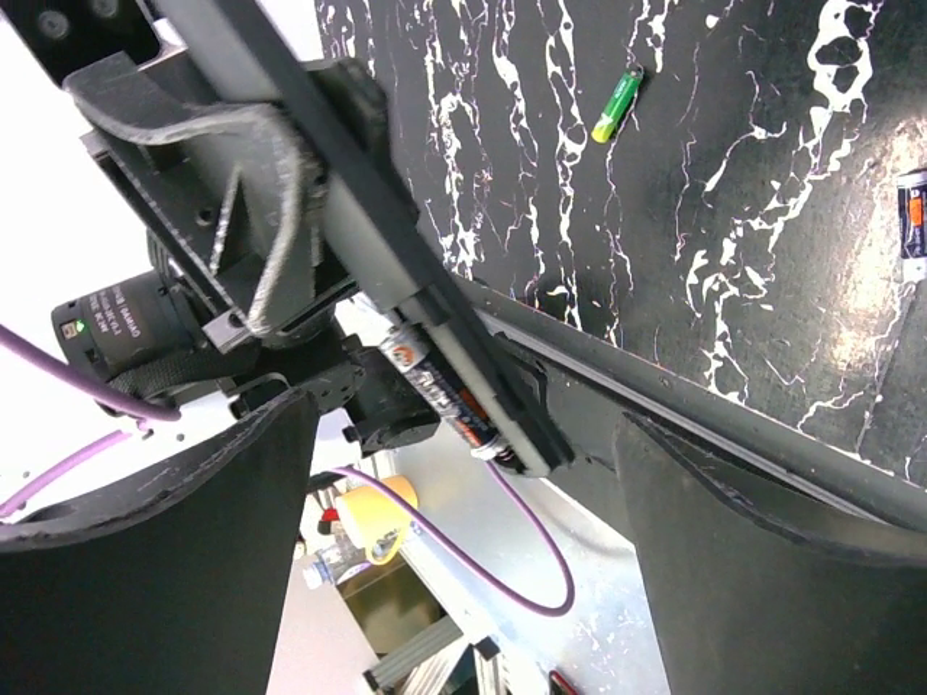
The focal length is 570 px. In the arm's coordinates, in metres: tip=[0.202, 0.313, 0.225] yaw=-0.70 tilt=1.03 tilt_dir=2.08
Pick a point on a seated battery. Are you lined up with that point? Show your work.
Seated battery: at (433, 382)
Going straight down, the gripper lands at: (467, 425)
Error right in the image: about -0.007 m
Error up in the image: about 0.013 m
Image right, in the arm's axes = (cos(yaw), sin(yaw)) = (cos(-0.70), sin(-0.70)) = (0.765, -0.644)
Image up, in the arm's axes = (-sin(yaw), cos(yaw)) = (0.644, 0.765)
Move = error right * image right + error up * image up = -0.007 * (0.765, -0.644) + 0.013 * (0.644, 0.765) = (0.003, 0.014) m
New position = tip + move = (0.202, 0.313) + (0.003, 0.014) = (0.205, 0.327) m
Distance to move = sqrt(0.003^2 + 0.014^2) = 0.014 m
Lined up (within 0.02 m)? 0.014 < 0.02, so yes
